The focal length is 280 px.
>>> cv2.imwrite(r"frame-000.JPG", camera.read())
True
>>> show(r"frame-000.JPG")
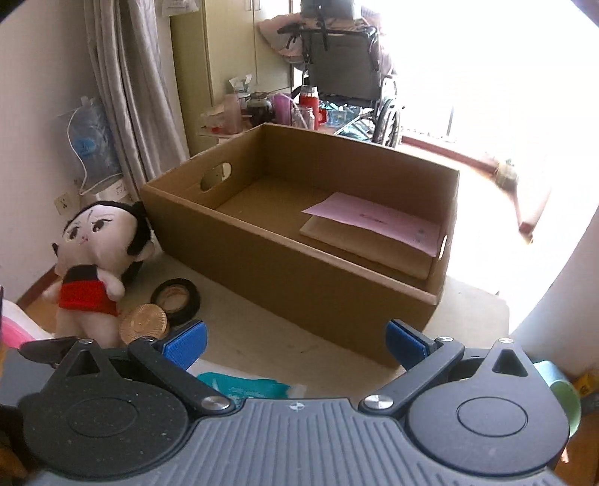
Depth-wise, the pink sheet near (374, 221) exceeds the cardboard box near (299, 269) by 165 millimeters.
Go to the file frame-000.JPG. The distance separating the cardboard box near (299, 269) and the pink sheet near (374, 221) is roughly 209 millimeters.
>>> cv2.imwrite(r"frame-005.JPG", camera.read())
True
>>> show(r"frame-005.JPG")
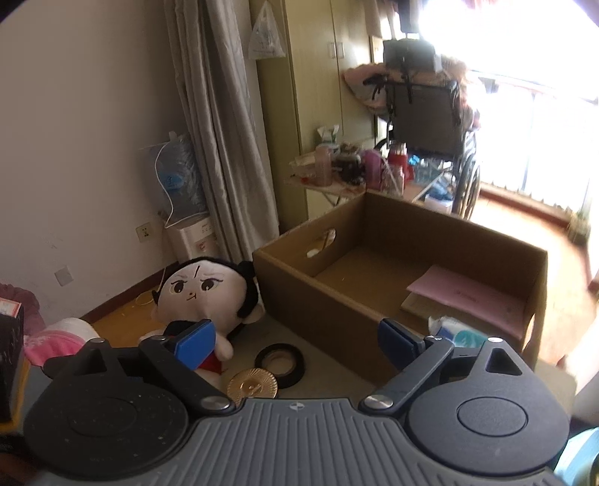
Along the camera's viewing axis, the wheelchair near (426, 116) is 1184 millimeters out.
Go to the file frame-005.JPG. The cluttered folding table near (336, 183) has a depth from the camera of 1098 millimeters.
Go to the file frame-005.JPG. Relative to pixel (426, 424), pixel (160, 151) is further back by 980 millimeters.
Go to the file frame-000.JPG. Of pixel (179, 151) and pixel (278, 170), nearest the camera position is pixel (278, 170).
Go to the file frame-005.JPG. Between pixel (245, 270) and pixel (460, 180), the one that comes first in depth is pixel (245, 270).
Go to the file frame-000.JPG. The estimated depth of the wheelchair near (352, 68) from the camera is 1155 millimeters.
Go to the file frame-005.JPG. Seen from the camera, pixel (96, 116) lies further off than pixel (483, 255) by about 505 millimeters.
